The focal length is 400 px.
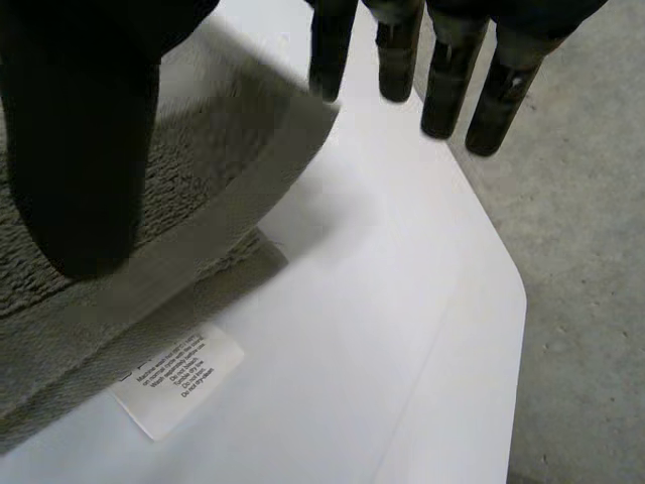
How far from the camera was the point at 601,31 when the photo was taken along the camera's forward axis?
424 mm

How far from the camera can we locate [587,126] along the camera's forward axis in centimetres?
46.2

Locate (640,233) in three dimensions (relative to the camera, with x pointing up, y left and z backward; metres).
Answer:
(0.006, -0.391, -0.478)

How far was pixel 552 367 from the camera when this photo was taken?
1.966 feet

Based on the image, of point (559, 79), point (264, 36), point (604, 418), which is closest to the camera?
point (264, 36)

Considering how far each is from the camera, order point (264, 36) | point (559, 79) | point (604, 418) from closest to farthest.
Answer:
point (264, 36) < point (559, 79) < point (604, 418)

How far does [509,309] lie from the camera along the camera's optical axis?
0.471m

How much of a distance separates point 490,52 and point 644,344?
43.3cm

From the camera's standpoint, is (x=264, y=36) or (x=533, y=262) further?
(x=533, y=262)

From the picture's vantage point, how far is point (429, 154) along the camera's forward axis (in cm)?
47.9

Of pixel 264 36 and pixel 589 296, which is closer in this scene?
pixel 264 36

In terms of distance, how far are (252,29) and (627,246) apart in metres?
0.503

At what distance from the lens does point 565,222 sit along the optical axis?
1.681ft

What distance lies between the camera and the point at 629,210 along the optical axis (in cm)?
47.4

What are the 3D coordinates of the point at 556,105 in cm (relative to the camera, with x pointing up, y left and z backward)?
(15.9, -28.3, -46.8)

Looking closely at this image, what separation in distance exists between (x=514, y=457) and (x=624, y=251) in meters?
0.430

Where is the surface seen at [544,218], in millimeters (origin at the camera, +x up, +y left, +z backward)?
(27, -299, -523)

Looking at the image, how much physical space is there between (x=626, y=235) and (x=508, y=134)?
190 millimetres

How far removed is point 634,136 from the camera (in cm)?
44.5

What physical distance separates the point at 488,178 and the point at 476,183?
1.7cm

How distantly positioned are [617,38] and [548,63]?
6.4 cm

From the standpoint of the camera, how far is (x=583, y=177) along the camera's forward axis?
484 mm

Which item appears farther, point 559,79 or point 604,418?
point 604,418
